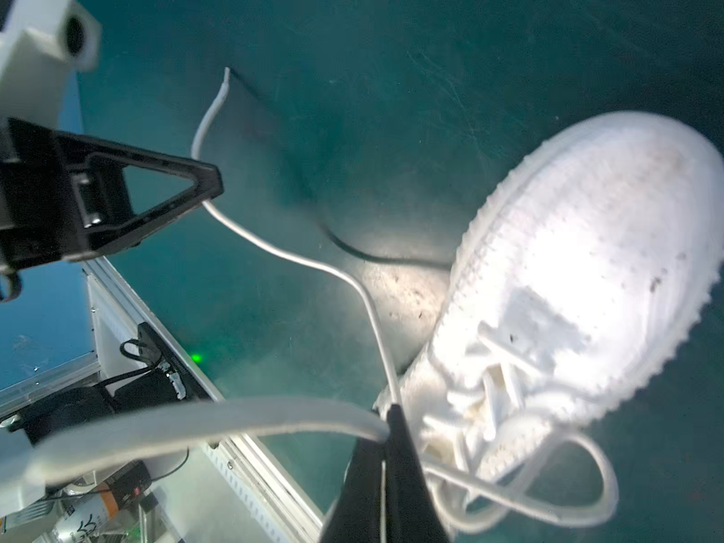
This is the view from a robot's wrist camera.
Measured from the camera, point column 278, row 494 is 0.394 meters away.
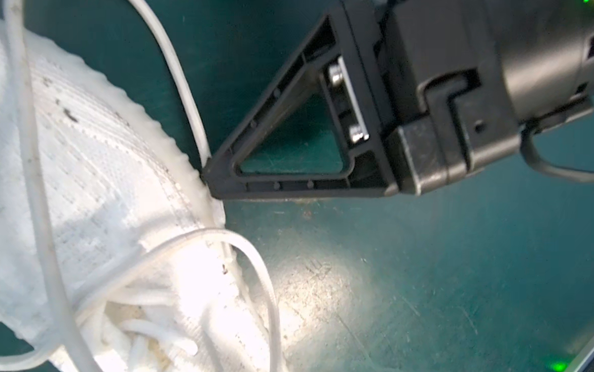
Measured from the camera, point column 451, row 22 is 0.106 meters away.
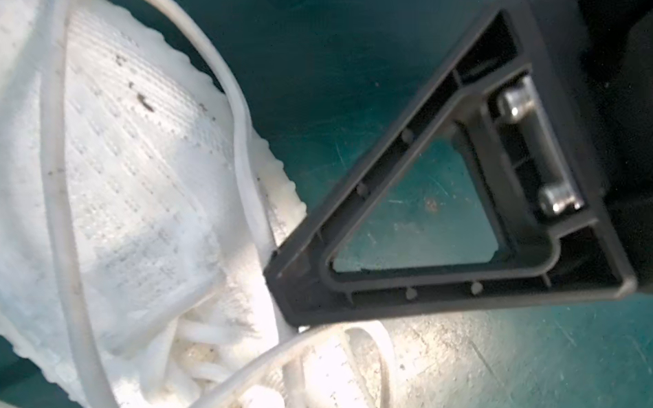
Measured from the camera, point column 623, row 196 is 0.084 meters away.
